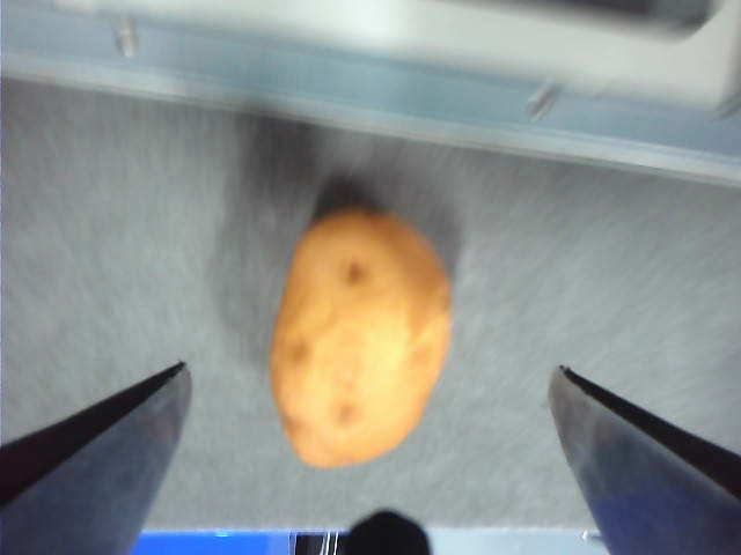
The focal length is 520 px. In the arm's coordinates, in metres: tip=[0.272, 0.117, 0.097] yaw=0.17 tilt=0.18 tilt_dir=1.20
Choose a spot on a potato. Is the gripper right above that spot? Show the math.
Potato: pixel (360, 334)
Where the gripper would land: (369, 337)
Error right in the picture ~ -0.003 m
Error up in the picture ~ 0.001 m
Picture right, in the arm's axes = (cos(yaw), sin(yaw)) = (cos(0.17), sin(0.17)) = (0.986, 0.169)
Picture up, in the arm's axes = (-sin(yaw), cos(yaw)) = (-0.169, 0.986)
Move = error right * picture right + error up * picture up = -0.003 * (0.986, 0.169) + 0.001 * (-0.169, 0.986) = (-0.003, 0.000) m
New position = tip + move = (0.272, 0.117) + (-0.003, 0.000) = (0.269, 0.117) m
Length of the move = sqrt((-0.003)**2 + 0.000**2) = 0.003 m
Lined up (within 0.02 m)? 0.003 < 0.02, so yes
